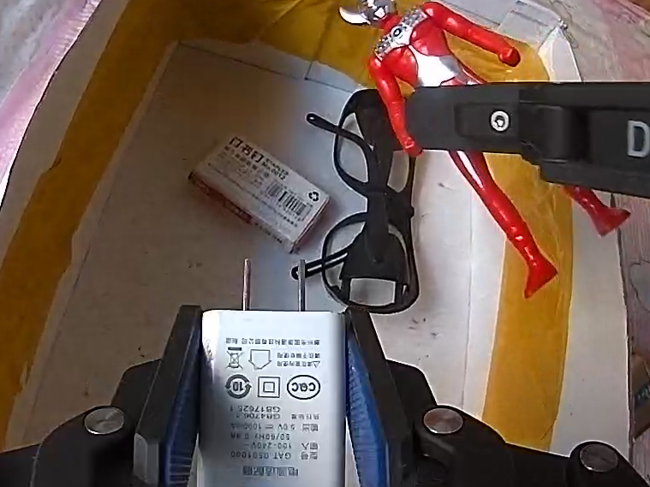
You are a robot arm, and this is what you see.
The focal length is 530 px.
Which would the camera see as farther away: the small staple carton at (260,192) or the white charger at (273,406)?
It's the small staple carton.

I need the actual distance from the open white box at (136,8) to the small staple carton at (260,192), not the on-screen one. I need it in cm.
Roughly 12 cm in a straight line.

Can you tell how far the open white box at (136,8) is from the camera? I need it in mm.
I'd estimate 232 mm.

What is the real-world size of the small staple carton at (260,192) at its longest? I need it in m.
Around 0.07 m, longest side.

